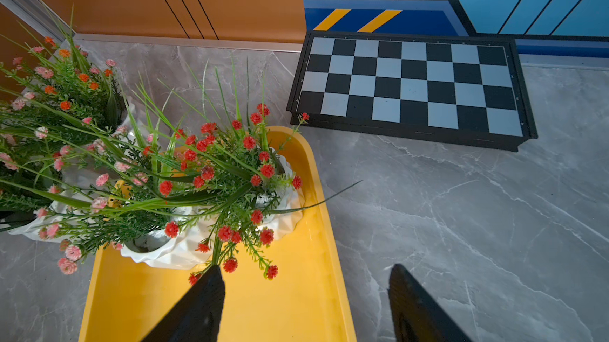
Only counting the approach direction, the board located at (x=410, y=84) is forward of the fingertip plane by 27.7 centimetres.
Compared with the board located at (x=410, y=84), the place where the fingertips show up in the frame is lower.
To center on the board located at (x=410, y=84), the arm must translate right.
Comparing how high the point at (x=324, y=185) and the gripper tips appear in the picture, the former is higher.
